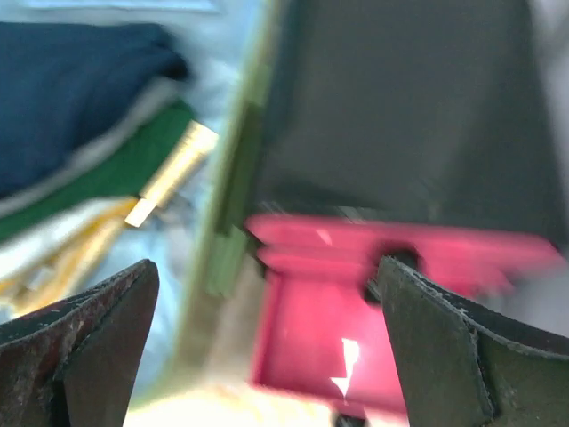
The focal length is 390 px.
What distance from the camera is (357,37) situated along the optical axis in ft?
0.856

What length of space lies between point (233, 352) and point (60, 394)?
293 millimetres

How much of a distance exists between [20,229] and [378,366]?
31.3 cm

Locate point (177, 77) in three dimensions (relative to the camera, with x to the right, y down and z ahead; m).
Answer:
(-0.120, -0.152, 0.428)

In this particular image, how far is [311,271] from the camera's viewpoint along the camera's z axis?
297mm

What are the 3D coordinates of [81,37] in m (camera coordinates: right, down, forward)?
(-0.199, -0.172, 0.372)

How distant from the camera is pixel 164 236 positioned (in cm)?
37.3

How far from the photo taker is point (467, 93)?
0.243 metres

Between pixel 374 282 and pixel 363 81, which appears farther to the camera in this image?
pixel 374 282

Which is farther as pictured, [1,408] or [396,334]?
[396,334]

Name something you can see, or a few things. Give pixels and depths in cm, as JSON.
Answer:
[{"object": "clothes", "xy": [18, 107], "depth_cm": 30.5}]

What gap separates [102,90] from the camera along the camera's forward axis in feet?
1.098

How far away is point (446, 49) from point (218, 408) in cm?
33.9

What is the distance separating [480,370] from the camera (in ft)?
0.252

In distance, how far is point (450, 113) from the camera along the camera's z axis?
0.778 ft

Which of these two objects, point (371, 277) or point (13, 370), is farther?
point (371, 277)

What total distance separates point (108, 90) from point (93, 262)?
0.530 ft

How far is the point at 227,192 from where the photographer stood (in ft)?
0.979
